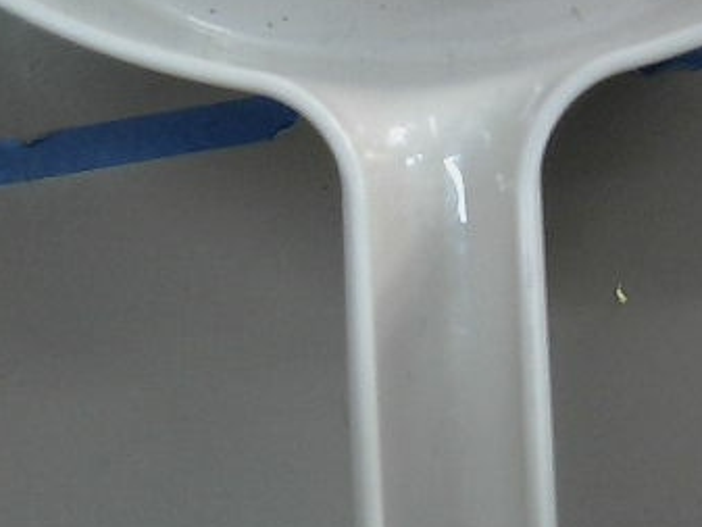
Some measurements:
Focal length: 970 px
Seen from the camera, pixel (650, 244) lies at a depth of 0.213 m.
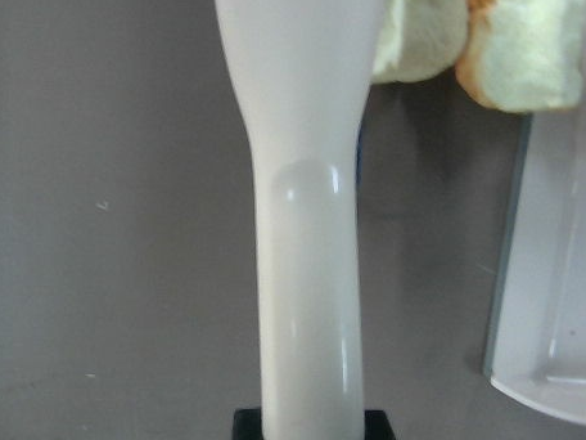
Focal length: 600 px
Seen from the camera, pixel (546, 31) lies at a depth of 0.240 m.
